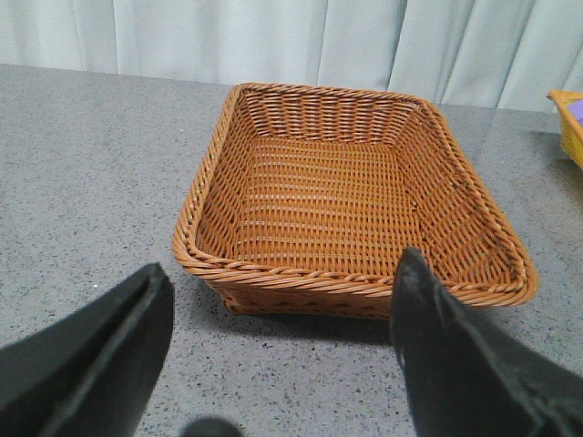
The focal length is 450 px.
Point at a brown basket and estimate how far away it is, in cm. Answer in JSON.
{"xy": [345, 192], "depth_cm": 46.1}
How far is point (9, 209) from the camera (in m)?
0.41
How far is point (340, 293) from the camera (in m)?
0.27
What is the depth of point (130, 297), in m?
0.09
